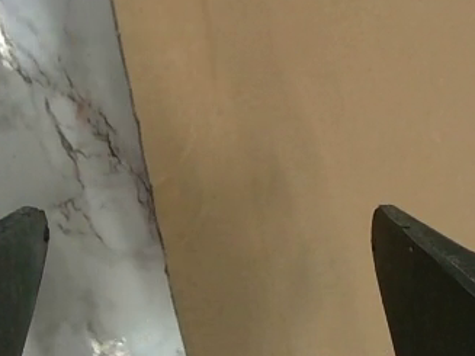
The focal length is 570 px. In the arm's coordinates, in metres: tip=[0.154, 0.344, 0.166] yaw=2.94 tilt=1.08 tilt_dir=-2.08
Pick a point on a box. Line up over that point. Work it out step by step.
Box: at (304, 100)
Spot straight below the gripper: (195, 219)
Offset right in the image: about 0.035 m
Offset up in the image: about 0.035 m
Image right, in the arm's axes = (cos(yaw), sin(yaw)) = (cos(2.94), sin(2.94)) = (-0.980, 0.200)
Image up, in the arm's axes = (-sin(yaw), cos(yaw)) = (-0.200, -0.980)
Move = offset right * image right + offset up * image up = 0.035 * (-0.980, 0.200) + 0.035 * (-0.200, -0.980) = (-0.041, -0.027) m
Target = tip + move = (0.154, 0.344) + (-0.041, -0.027) = (0.113, 0.317) m
Distance to move = sqrt((-0.041)^2 + (-0.027)^2) = 0.049 m
Lined up before the move (within 0.02 m)? 0.049 >= 0.02, so no
